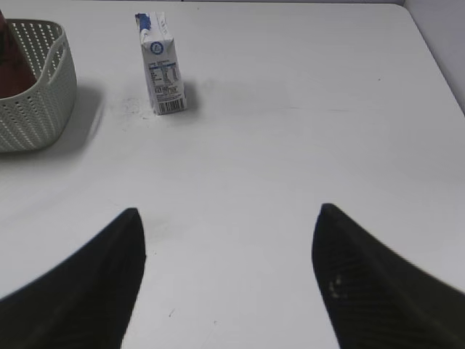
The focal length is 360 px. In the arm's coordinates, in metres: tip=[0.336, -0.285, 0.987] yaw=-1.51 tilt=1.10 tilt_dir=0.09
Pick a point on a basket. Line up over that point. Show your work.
Basket: at (34, 115)
Spot straight below the gripper: below the image
Gap right in the image ~ -0.207 m
Gap up in the image ~ 0.216 m
Image right, in the arm's axes = (cos(yaw), sin(yaw)) = (cos(-1.51), sin(-1.51)) = (0.061, -0.998)
Image up, in the arm's axes = (-sin(yaw), cos(yaw)) = (0.998, 0.061)
Move = gap right * image right + gap up * image up = -0.207 * (0.061, -0.998) + 0.216 * (0.998, 0.061) = (0.203, 0.220) m
Goal = tip + move = (0.336, -0.285) + (0.203, 0.220) = (0.539, -0.065) m
Distance to move = sqrt(0.203**2 + 0.220**2) = 0.299 m
Lined up already (within 0.02 m)? 0.299 >= 0.02, so no
